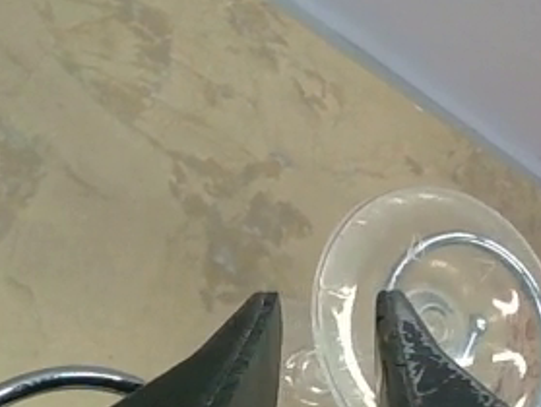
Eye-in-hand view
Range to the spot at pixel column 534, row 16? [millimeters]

644

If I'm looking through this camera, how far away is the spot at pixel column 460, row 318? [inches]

6.9

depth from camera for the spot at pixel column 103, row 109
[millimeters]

537

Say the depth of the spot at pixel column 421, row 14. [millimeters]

674

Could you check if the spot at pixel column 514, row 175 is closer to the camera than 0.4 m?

no

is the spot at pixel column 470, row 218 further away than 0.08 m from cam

yes

